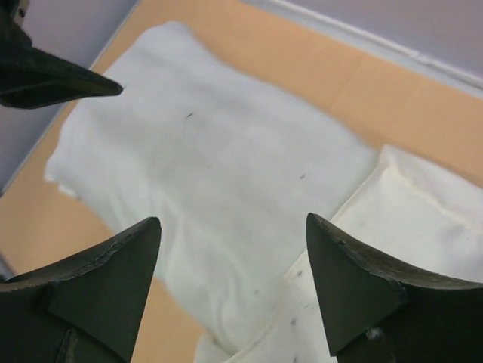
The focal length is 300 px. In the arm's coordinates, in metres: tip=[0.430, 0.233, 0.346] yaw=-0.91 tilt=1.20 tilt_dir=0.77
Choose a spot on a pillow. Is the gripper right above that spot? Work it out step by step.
Pillow: at (204, 166)
Where the gripper would land: (283, 249)
Gap right in the picture ≈ -0.084 m
Gap up in the picture ≈ 0.093 m
Picture right, in the arm's axes = (cos(yaw), sin(yaw)) = (cos(-0.91), sin(-0.91)) = (0.614, -0.790)
Picture up, in the arm's axes = (-sin(yaw), cos(yaw)) = (0.790, 0.614)
Move = gap right × picture right + gap up × picture up = -0.084 × (0.614, -0.790) + 0.093 × (0.790, 0.614) = (0.022, 0.123) m
Goal = tip + move = (0.430, 0.233) + (0.022, 0.123) = (0.452, 0.356) m
Distance to move = √(0.022² + 0.123²) = 0.125 m
Lined up (within 0.02 m)? 0.125 ≥ 0.02, so no
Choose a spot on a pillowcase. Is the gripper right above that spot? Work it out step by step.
Pillowcase: at (423, 219)
Where the gripper would land: (283, 249)
Gap right in the picture ≈ 0.128 m
Gap up in the picture ≈ 0.021 m
Picture right, in the arm's axes = (cos(yaw), sin(yaw)) = (cos(-0.91), sin(-0.91)) = (0.614, -0.790)
Picture up, in the arm's axes = (-sin(yaw), cos(yaw)) = (0.790, 0.614)
Move = gap right × picture right + gap up × picture up = 0.128 × (0.614, -0.790) + 0.021 × (0.790, 0.614) = (0.095, -0.088) m
Goal = tip + move = (0.430, 0.233) + (0.095, -0.088) = (0.525, 0.145) m
Distance to move = √(0.095² + (-0.088)²) = 0.129 m
Lined up (within 0.02 m)? 0.129 ≥ 0.02, so no
